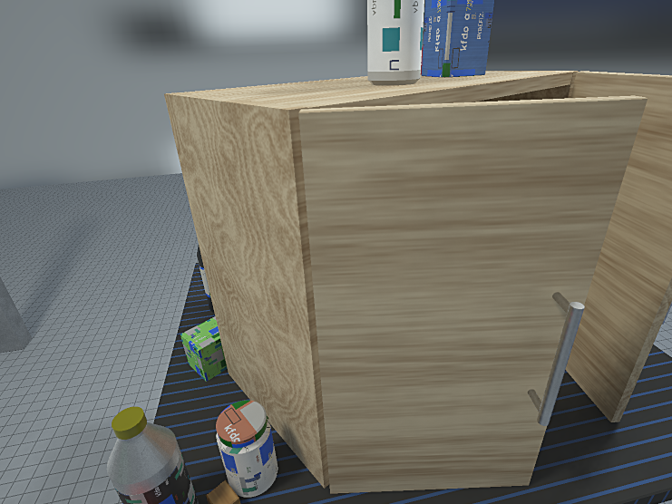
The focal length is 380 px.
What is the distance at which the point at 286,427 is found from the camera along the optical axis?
1.776ft

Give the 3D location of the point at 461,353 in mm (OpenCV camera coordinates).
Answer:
(127, 103, 387)

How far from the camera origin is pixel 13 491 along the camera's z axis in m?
1.269

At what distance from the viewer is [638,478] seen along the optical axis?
1.617 ft

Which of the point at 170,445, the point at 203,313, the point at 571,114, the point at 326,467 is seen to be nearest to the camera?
the point at 571,114

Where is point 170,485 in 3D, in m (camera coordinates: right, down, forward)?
(-0.179, 0.255, 0.420)

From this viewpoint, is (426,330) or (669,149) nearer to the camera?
(426,330)

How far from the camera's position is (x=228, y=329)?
601 mm

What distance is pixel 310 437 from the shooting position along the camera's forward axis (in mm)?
479

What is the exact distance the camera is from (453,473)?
0.477 m

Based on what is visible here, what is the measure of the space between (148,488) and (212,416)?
21.4 centimetres

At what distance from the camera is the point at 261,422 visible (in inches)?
18.33

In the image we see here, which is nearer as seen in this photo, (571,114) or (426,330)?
(571,114)

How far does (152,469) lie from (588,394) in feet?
2.066

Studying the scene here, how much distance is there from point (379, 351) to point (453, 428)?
14.8 cm

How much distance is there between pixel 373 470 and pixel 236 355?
0.273m

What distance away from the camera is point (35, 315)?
2172mm
